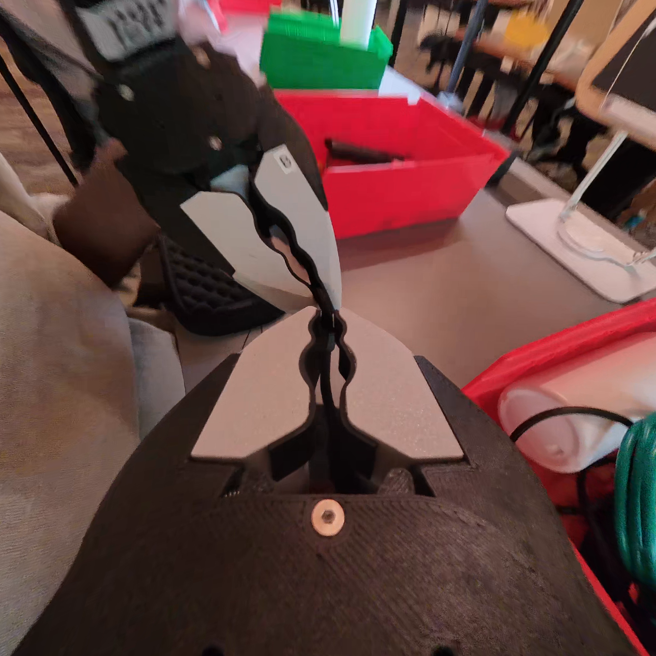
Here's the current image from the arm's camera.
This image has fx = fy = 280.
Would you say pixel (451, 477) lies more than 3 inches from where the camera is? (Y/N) N.
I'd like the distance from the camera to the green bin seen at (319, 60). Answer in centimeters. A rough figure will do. 63 centimeters.
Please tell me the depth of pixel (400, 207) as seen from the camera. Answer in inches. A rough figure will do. 15 inches.
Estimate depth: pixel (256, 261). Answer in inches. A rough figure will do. 6 inches.
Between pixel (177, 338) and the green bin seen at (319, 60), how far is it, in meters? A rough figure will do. 0.73 meters.
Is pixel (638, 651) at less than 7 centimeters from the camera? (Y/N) N.
